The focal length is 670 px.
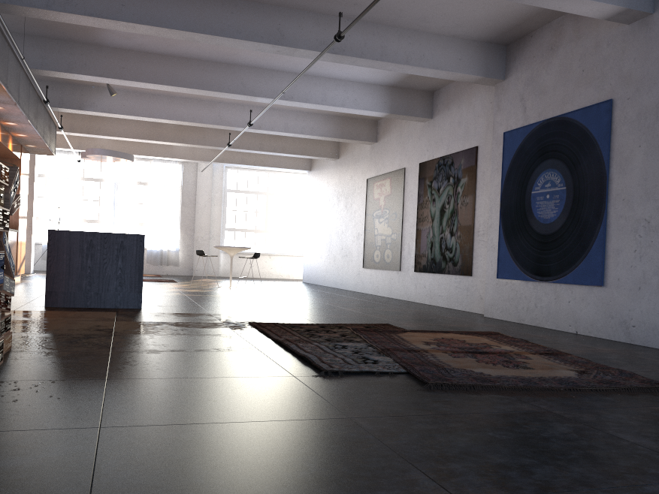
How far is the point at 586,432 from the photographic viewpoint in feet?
9.82

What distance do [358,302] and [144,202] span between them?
12.3 metres

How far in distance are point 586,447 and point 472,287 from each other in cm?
801

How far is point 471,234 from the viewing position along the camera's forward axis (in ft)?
35.3

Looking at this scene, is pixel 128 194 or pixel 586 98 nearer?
pixel 586 98

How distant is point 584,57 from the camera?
25.9ft

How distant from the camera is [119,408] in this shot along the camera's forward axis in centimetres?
315

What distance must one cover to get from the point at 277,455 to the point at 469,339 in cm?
417

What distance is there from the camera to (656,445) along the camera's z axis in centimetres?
281

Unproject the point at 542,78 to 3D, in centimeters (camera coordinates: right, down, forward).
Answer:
(281, -223, 873)

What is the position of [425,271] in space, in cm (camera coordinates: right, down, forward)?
(180, 46, 1238)

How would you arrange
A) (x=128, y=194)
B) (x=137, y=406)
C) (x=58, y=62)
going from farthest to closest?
1. (x=128, y=194)
2. (x=58, y=62)
3. (x=137, y=406)

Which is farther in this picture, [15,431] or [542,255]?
[542,255]

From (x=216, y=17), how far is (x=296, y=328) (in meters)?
4.16

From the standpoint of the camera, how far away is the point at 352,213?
16.7m

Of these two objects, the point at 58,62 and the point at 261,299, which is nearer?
the point at 58,62

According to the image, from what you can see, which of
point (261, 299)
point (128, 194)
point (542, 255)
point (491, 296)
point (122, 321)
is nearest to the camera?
point (122, 321)

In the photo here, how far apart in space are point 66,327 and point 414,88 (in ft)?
26.6

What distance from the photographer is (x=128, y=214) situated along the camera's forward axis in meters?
21.8

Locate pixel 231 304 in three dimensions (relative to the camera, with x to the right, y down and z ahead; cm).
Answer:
(-147, 87, 1013)

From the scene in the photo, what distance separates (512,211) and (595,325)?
7.54ft

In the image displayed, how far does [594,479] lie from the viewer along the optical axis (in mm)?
2321

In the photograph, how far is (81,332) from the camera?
5947mm
